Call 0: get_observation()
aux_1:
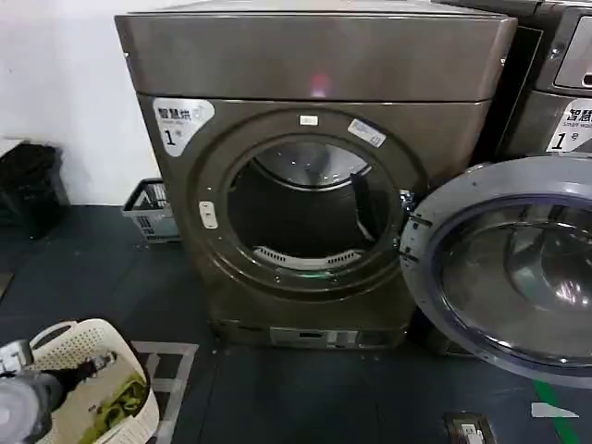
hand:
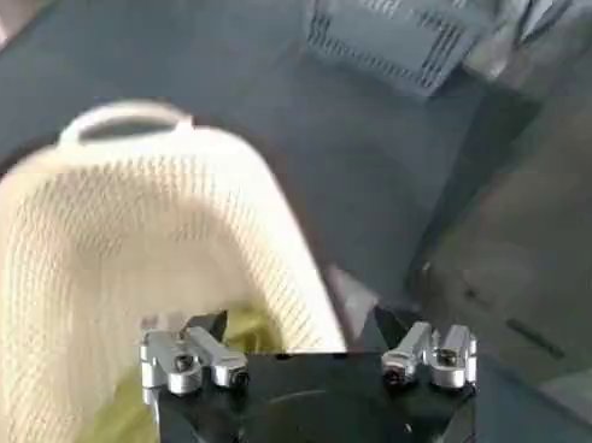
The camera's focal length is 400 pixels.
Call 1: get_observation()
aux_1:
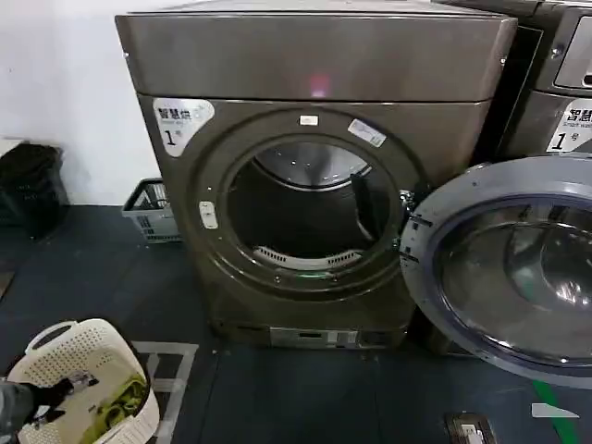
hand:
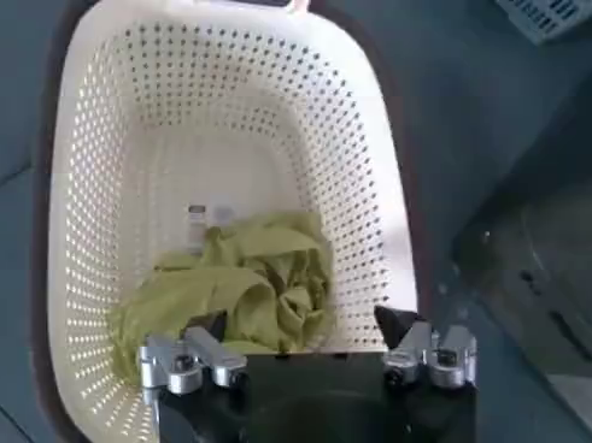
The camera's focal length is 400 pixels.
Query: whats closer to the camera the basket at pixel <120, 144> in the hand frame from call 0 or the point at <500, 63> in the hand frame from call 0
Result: The basket at pixel <120, 144> in the hand frame from call 0.
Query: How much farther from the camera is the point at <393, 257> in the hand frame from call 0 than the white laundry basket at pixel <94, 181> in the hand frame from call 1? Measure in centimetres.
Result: 30 cm.
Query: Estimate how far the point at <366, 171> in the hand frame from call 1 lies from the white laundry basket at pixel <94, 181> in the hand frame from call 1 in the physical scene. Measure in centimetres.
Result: 28 cm.
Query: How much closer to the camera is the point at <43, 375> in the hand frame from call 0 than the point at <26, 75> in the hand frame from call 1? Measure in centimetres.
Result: 15 cm.
